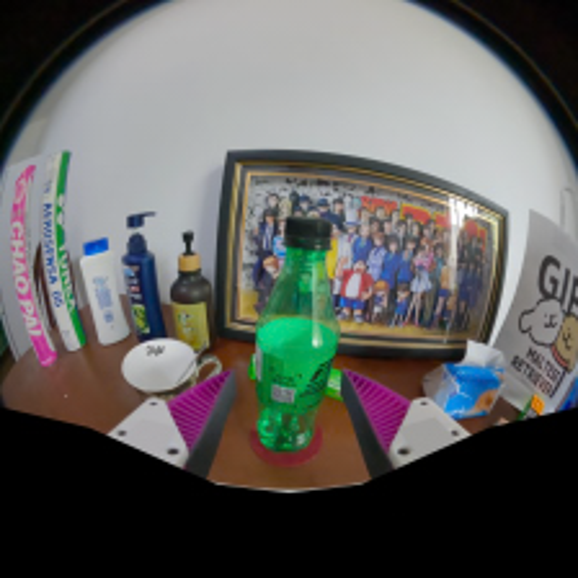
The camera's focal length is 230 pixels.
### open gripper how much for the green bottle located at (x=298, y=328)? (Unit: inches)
approximately 2.3 in

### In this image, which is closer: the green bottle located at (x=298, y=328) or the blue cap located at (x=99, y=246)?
the green bottle

